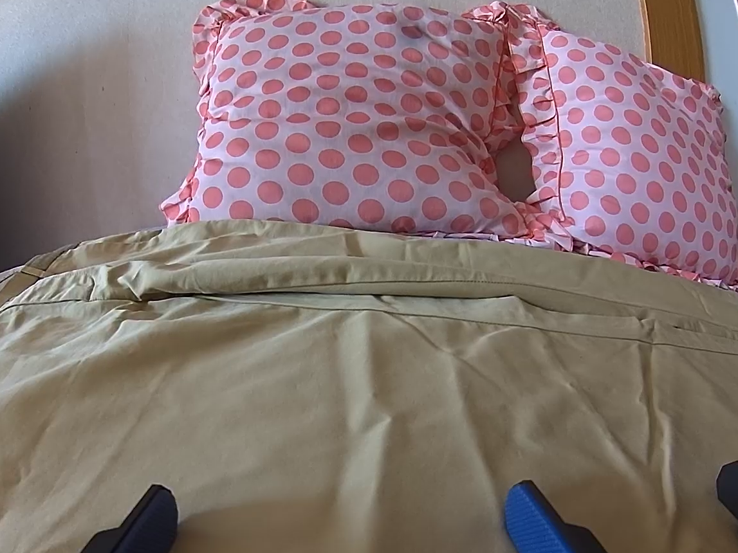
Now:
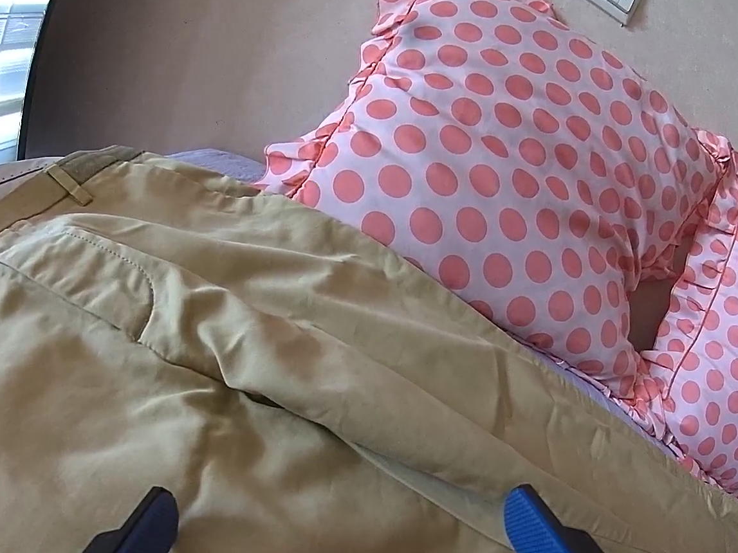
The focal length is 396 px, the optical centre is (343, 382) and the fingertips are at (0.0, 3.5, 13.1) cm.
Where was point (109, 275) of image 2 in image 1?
[69, 283]
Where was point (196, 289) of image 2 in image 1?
[114, 265]
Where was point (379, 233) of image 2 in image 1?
[243, 213]
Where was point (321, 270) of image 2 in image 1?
[202, 245]
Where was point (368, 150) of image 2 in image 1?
[215, 169]
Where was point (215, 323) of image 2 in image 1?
[127, 275]
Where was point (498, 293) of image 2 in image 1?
[345, 207]
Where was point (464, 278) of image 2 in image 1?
[314, 210]
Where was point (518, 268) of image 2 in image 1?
[350, 183]
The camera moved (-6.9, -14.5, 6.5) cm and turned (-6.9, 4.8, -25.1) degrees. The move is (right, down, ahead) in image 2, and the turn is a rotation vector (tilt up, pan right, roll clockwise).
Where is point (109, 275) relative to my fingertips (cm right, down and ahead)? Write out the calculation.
In image 1: (69, 283)
Lens distortion: too large to triangulate
Depth by eye ≈ 15.3 cm
Right of the camera ≈ -10.6 cm
Down from the camera ≈ -4.9 cm
From the fingertips = (right, down, depth) - fingertips = (-10.6, -4.9, 15.3) - (0.0, 3.5, 13.1) = (-10.6, -8.4, 2.2) cm
Between the fingers? no
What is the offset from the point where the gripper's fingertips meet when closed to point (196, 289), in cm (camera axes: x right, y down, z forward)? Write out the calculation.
In image 1: (114, 265)
Lens distortion: too large to triangulate
Depth by eye ≈ 16.1 cm
Right of the camera ≈ -6.4 cm
Down from the camera ≈ -4.1 cm
From the fingertips = (right, down, depth) - fingertips = (-6.4, -4.1, 16.1) - (0.0, 3.5, 13.1) = (-6.4, -7.6, 3.0) cm
Between the fingers? no
